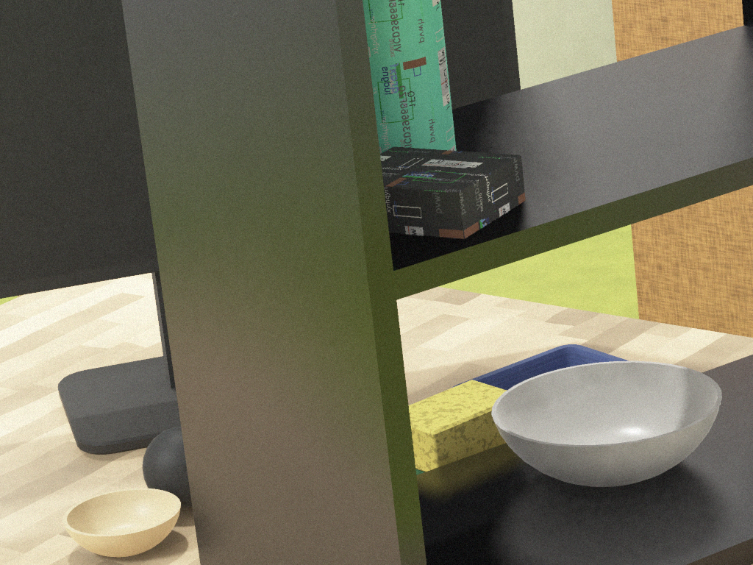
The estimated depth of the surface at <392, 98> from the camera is 6.1ft.
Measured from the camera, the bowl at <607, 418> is 6.9ft away.
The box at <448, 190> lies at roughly 5.7ft from the camera.
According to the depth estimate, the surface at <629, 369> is 6.9ft from the camera.
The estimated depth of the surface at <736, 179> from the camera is 6.0ft.
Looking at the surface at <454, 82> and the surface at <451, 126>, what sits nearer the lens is the surface at <451, 126>.
